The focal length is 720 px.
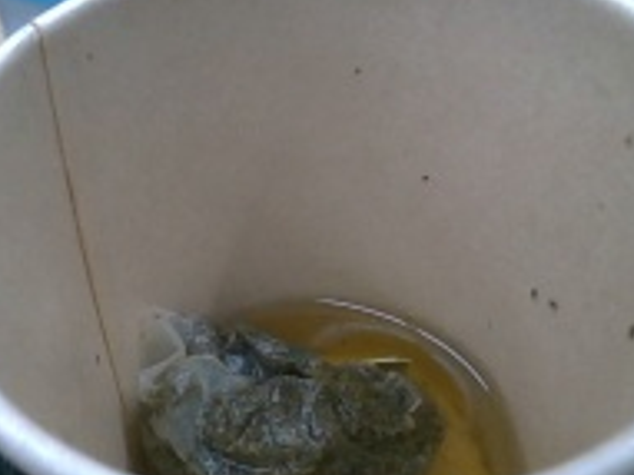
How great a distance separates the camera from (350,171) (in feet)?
0.395

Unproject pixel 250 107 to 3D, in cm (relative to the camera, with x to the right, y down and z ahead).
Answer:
(-1.0, -1.9, 10.8)

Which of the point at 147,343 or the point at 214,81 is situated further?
the point at 147,343

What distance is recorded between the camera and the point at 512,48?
91 millimetres

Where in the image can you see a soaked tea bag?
(277, 426)

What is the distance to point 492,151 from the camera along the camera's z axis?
9.9 centimetres

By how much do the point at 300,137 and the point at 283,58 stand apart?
1.6 centimetres

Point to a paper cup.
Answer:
(343, 277)

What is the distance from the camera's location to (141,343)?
122mm

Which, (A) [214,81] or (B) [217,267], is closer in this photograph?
(A) [214,81]

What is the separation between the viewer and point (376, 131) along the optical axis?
0.368 ft

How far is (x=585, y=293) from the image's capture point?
0.302 ft

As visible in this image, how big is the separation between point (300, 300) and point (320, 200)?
29mm

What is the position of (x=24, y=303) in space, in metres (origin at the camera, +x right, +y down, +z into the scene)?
(-0.033, 0.008, 0.079)

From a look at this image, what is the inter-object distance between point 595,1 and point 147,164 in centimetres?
5.9

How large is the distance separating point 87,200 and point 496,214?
57 mm

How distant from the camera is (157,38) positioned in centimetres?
9.2

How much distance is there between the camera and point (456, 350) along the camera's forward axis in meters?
0.137

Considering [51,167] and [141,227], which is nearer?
[51,167]
